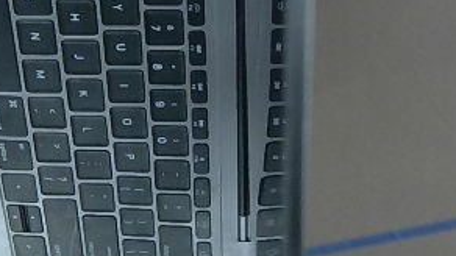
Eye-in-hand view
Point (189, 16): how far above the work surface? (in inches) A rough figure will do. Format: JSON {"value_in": 2}
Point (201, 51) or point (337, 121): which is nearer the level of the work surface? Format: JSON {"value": "point (337, 121)"}
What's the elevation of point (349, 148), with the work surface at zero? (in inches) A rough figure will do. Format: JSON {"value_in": 0}
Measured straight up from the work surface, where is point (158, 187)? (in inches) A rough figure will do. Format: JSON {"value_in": 2}
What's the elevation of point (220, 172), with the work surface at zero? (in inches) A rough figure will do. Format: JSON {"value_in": 2}
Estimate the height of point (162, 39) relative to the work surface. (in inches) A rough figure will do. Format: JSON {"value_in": 2}
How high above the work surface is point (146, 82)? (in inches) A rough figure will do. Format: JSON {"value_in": 2}
